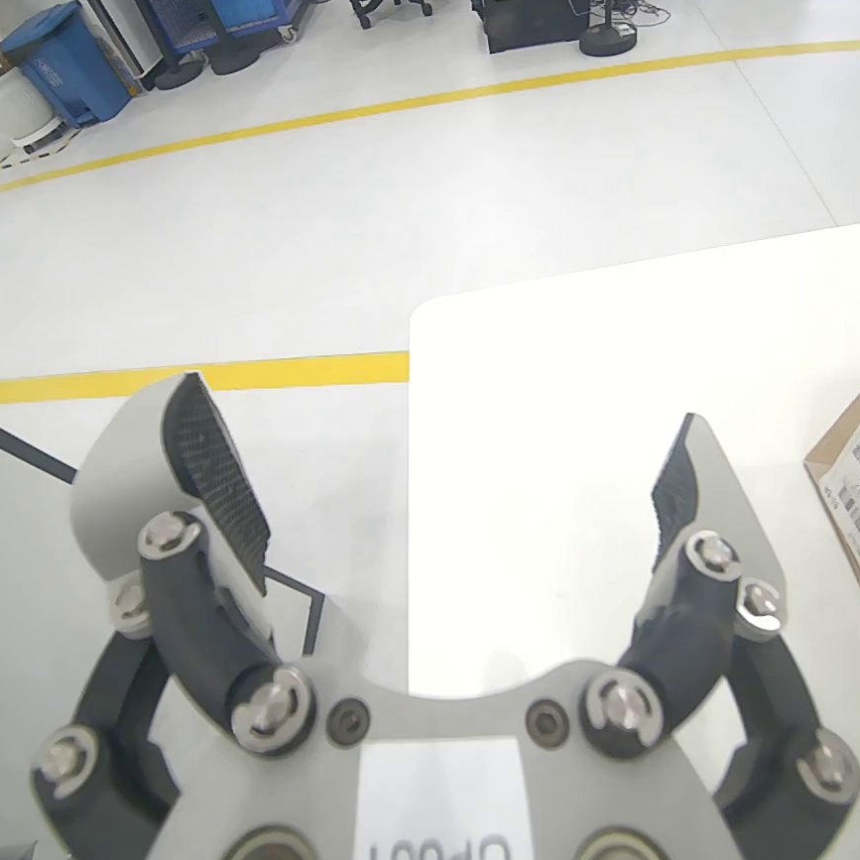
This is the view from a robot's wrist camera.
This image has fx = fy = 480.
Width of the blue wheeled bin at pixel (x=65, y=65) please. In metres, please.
0.41 m
